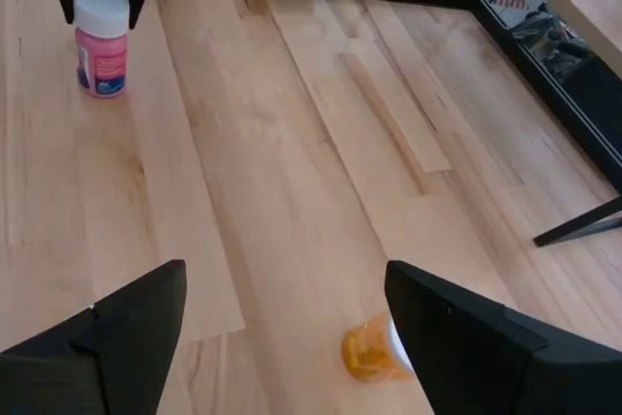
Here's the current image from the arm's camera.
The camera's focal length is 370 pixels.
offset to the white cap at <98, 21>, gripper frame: 12.2 cm to the left, 8.8 cm up, 19.2 cm forward
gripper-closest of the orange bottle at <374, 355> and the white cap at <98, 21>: orange bottle
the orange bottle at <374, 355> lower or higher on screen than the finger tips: lower
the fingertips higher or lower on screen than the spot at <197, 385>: higher
